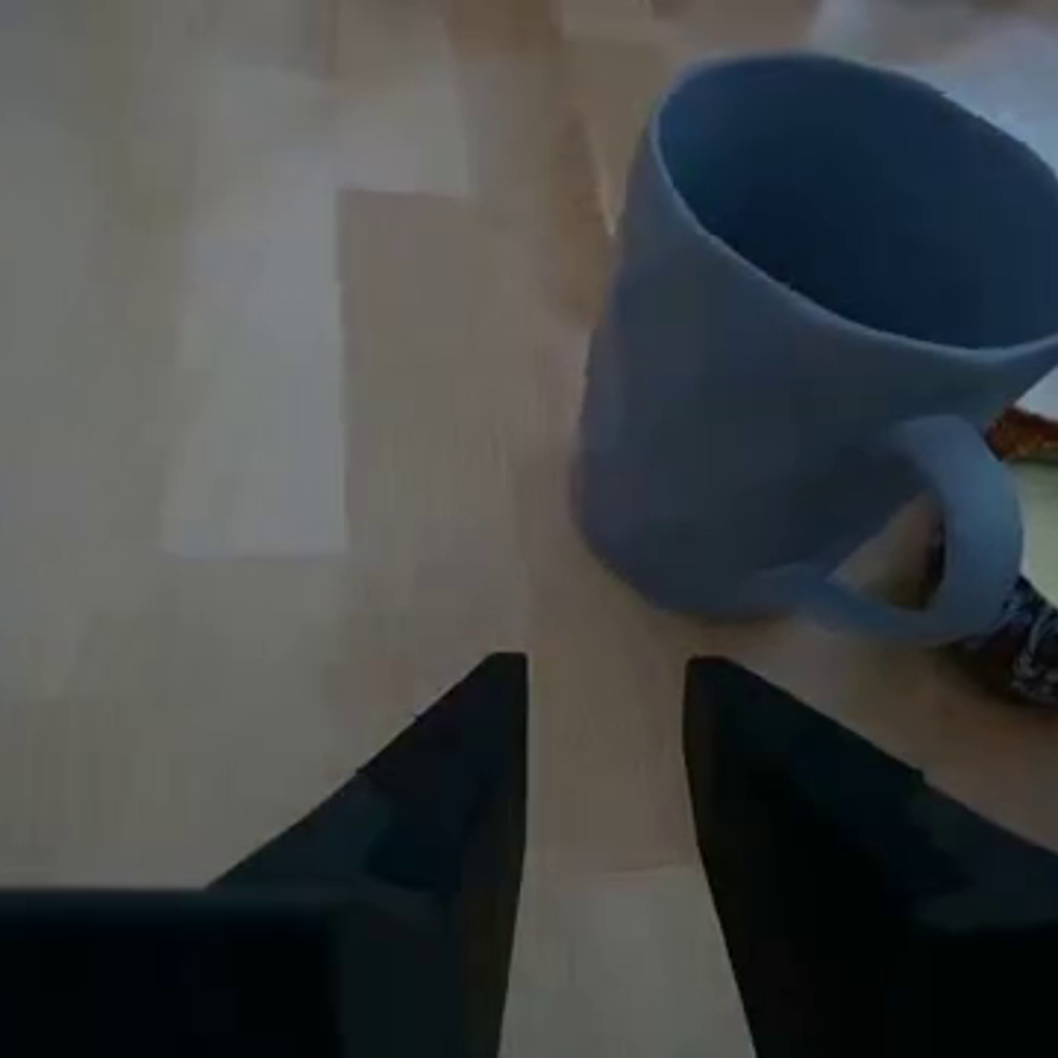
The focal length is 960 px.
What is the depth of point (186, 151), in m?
0.299
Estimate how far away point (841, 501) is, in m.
0.185
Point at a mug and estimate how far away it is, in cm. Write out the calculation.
Position in the image: (856, 277)
Edge pixels: (781, 612), (904, 76)
Apparent size = √((904 - 781)² + (612 - 76)²) = 550 px
Real size ≈ 11.6 cm
Depth = focal length × real size / apparent size = 960 × 11.6 / 550 = 20.2 cm
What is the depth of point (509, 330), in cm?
27.8
